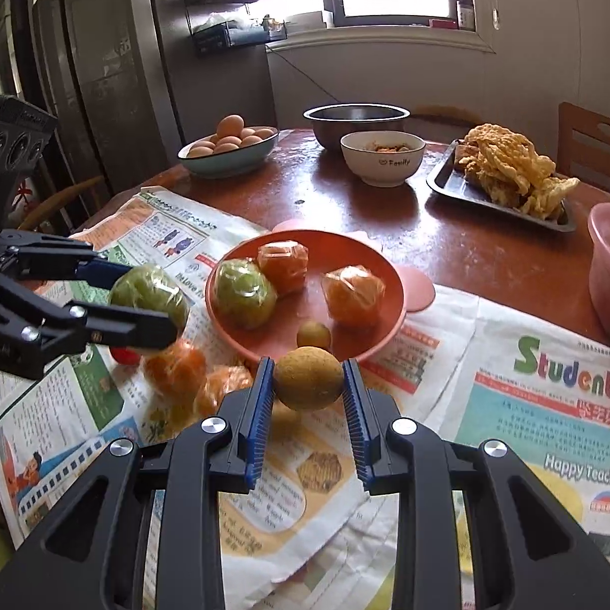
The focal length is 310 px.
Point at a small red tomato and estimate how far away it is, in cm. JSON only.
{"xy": [123, 356], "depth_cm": 20.2}
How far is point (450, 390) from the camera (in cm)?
17.2
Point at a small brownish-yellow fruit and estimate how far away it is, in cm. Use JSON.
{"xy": [307, 378], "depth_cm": 10.7}
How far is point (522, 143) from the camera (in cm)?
29.8
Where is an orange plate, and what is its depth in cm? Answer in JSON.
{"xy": [332, 252], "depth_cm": 26.5}
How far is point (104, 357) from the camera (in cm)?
22.1
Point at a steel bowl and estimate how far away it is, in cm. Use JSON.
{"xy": [332, 123], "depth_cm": 43.2}
